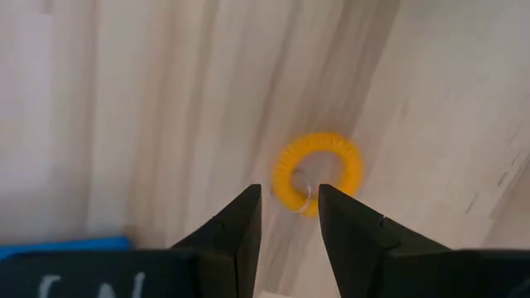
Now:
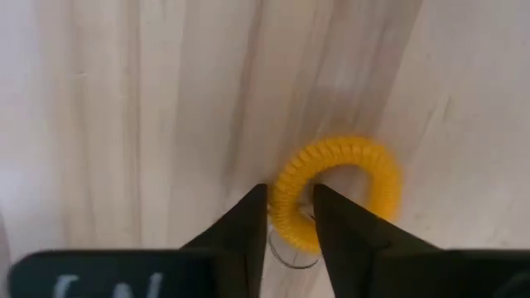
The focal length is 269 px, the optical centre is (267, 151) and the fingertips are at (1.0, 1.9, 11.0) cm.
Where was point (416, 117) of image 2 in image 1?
[382, 116]
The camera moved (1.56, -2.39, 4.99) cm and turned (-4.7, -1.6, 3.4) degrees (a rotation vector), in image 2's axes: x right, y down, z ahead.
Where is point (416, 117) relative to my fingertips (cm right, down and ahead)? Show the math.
In image 1: (382, 116)
Lens distortion: small
With the camera's turn undone = (382, 116) rotated by (4.7, 1.6, -3.4) degrees = (390, 85)
Shift in y = 85 - 117 = -32 px
Pixels from centre = 85 - 151 = -66 px
Depth = (focal length * move down - pixels from centre * move ahead) / shift = (269 * (-2.39) - (-66) * 4.99) / (-32) = (-642.91 - (-329.34)) / (-32) = -313.57 / (-32) = 9.8 cm
Right of the camera = (x - centre x) * depth / focal length = (416 - 267) * 9.8 / 269 = 5.4 cm
Down from the camera = (y - centre y) * depth / focal length = (117 - 151) * 9.8 / 269 = -1.2 cm
From the fingertips = (right, down, depth) - fingertips = (5.4, -1.2, 9.8) - (1.0, 1.9, 11.0) = (4.4, -3.1, -1.2) cm
If I closed now, would that point be between the fingertips? no
